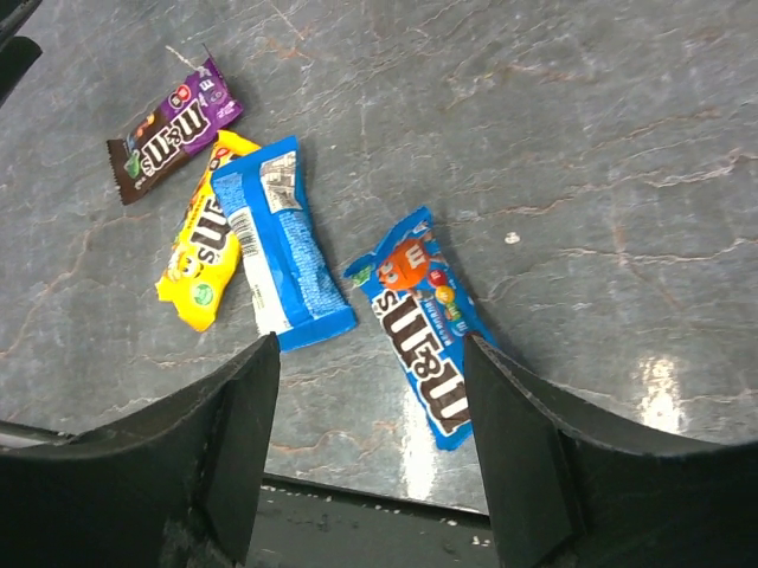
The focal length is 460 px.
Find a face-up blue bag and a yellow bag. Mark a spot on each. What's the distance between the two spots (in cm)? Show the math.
Face-up blue bag: pixel (425, 320), depth: about 24.0 cm
Yellow bag: pixel (207, 253), depth: about 31.8 cm
Gap across the image: about 14.7 cm
Depth gap = 31.8 - 24.0 = 7.8 cm
Straight-line distance = sqrt(gap across the image^2 + depth gap^2) = sqrt(14.7^2 + 7.8^2) = 16.6 cm
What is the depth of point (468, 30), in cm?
28.5
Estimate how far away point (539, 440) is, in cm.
8.1
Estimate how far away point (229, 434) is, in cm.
9.8
